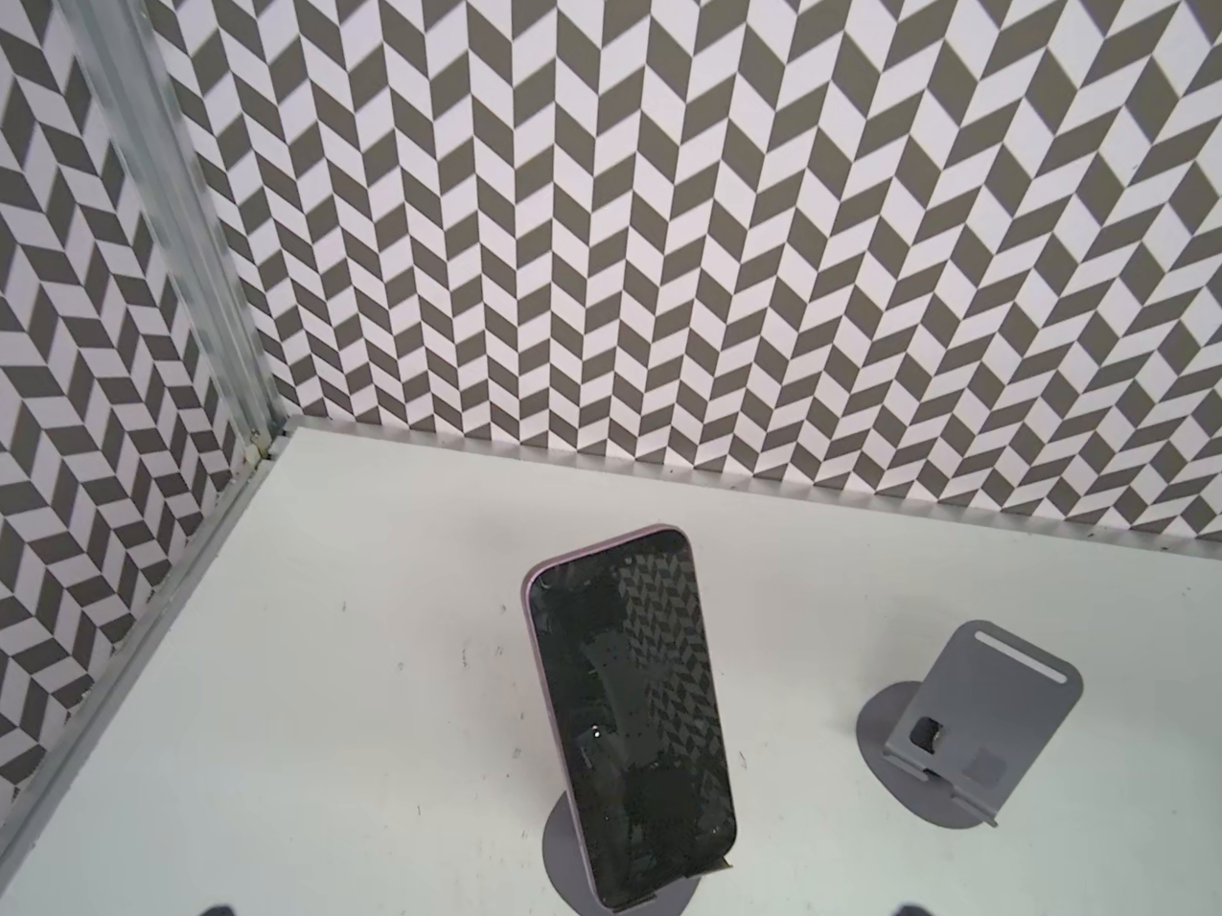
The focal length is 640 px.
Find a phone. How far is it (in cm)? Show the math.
Position in the image: (611, 601)
Edge pixels: (601, 543), (670, 882)
Span in pixels = √((670 − 601)² + (882 − 543)²) = 346 px
Physical span ≈ 15.1 cm
Distance = focal length × physical span ÷ span in pixels = 640 × 15.1 ÷ 346 = 27.9 cm
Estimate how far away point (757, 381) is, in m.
0.49
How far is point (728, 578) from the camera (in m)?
0.47
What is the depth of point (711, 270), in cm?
44.3
